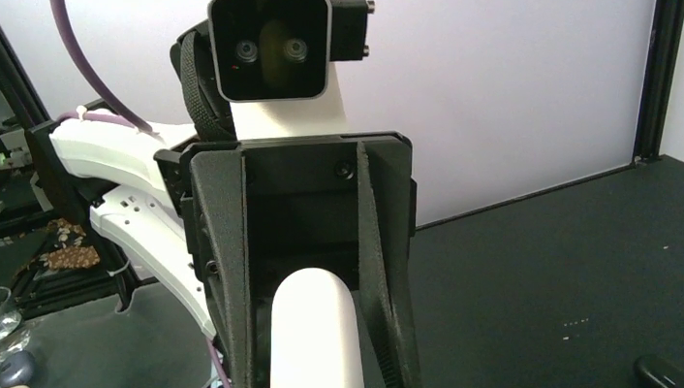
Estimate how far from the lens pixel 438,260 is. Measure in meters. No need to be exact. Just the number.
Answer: 0.67
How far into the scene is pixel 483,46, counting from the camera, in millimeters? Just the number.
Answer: 694
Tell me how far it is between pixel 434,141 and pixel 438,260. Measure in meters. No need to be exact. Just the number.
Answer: 0.22
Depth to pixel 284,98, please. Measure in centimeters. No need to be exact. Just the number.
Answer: 16
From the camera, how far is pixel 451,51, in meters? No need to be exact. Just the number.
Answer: 0.69
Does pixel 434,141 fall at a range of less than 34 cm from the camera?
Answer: No
